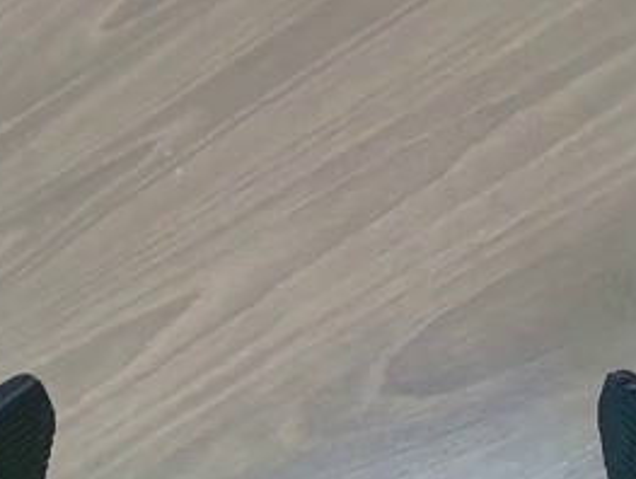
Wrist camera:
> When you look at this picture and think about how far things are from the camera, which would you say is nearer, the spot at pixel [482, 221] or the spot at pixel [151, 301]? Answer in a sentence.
Out of the spot at pixel [482, 221] and the spot at pixel [151, 301], closest to the camera is the spot at pixel [482, 221].
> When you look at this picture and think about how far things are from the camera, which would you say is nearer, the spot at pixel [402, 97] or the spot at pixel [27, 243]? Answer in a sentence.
Out of the spot at pixel [402, 97] and the spot at pixel [27, 243], closest to the camera is the spot at pixel [402, 97].
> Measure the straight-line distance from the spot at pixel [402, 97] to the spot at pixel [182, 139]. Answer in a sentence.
The estimated distance from the spot at pixel [182, 139] to the spot at pixel [402, 97] is 98 millimeters.
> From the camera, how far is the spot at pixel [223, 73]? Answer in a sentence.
From the viewpoint of this photo, the spot at pixel [223, 73] is 386 millimeters away.
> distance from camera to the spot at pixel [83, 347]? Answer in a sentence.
The spot at pixel [83, 347] sits 381 millimeters from the camera.
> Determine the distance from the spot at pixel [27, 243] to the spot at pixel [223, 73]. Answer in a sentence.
The actual distance between the spot at pixel [27, 243] and the spot at pixel [223, 73] is close to 115 millimeters.
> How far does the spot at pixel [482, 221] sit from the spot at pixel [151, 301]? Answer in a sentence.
The vector from the spot at pixel [151, 301] to the spot at pixel [482, 221] has a length of 137 millimeters.
